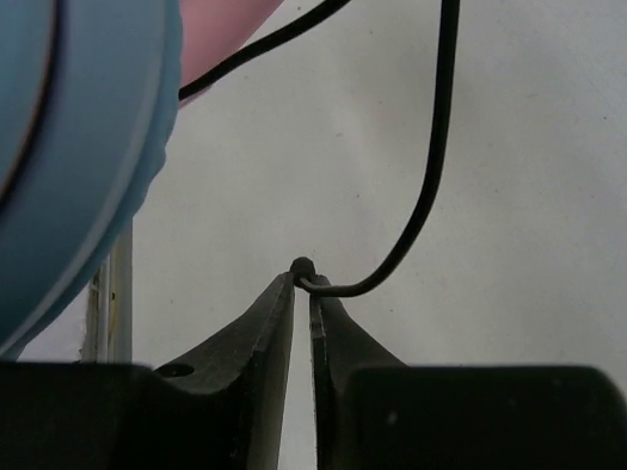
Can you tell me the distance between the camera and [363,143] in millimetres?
380

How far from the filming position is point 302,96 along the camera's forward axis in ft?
1.417

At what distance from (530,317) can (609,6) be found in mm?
271

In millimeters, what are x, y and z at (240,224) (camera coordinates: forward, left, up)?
(381, 59, 8)

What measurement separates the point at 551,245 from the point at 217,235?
24.6cm

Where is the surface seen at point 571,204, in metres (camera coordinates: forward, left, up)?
(0.296, -0.166, 0.020)

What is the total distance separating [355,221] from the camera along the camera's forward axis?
1.132 ft

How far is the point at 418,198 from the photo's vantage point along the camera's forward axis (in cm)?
32.9

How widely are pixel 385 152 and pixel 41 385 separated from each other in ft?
1.155

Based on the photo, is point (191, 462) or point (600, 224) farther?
point (600, 224)

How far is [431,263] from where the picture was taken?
30.9cm

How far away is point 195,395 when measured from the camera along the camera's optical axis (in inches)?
2.02

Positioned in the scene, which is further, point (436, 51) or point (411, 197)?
point (436, 51)

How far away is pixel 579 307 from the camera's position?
265 mm

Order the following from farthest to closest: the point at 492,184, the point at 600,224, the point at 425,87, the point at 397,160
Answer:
1. the point at 425,87
2. the point at 397,160
3. the point at 492,184
4. the point at 600,224

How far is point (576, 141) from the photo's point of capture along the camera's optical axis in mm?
317

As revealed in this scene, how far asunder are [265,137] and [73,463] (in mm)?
404

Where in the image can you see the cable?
(435, 156)
